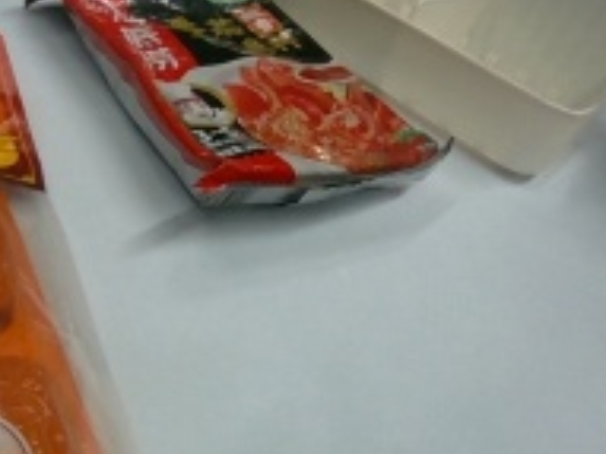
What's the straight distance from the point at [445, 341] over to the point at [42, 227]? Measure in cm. Approx. 16.2 centimetres
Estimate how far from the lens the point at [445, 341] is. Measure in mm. Approx. 282 millimetres
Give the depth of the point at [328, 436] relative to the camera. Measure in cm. Approx. 22.2 centimetres
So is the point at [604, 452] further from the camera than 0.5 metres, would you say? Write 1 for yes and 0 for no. 0
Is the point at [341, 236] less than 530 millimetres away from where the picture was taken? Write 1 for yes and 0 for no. 1
